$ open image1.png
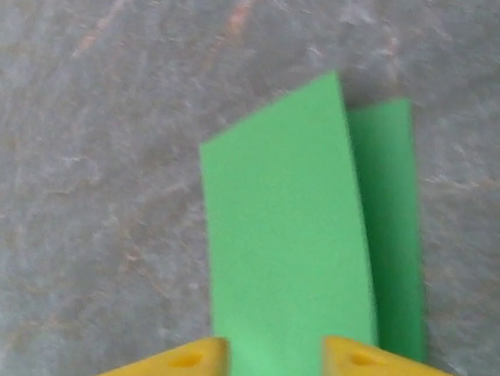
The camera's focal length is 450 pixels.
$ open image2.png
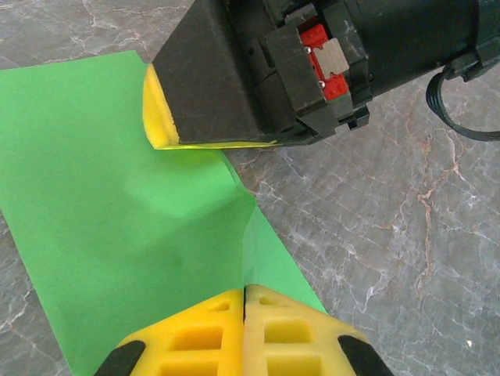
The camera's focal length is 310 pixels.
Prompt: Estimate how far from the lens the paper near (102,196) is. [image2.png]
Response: The camera sees the paper near (102,196) at a depth of 0.137m.

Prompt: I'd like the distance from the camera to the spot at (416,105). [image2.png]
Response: The z-distance from the camera to the spot at (416,105) is 0.241m.

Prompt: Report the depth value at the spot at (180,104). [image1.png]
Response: The z-distance from the camera to the spot at (180,104) is 0.241m.

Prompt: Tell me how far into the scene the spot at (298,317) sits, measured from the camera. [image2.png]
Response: The spot at (298,317) sits 0.072m from the camera.

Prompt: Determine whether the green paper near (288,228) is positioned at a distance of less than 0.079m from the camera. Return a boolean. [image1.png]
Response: False

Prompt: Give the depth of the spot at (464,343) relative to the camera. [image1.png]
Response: In camera coordinates, the spot at (464,343) has a depth of 0.130m.

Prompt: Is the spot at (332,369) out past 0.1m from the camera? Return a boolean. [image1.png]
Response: False

